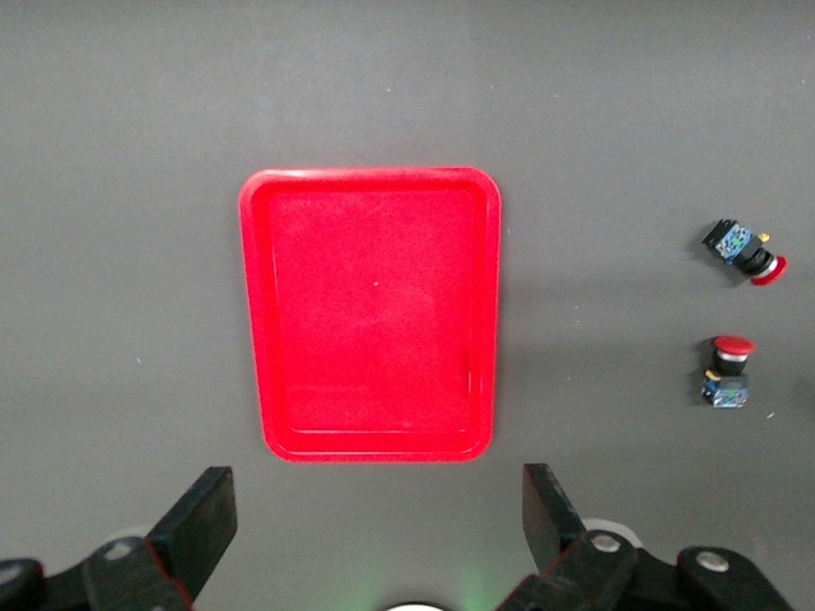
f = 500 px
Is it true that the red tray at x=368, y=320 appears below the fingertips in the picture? no
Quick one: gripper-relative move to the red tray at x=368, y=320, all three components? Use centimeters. left 4 cm, then up 2 cm, then forward 40 cm
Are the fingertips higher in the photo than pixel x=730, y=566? yes
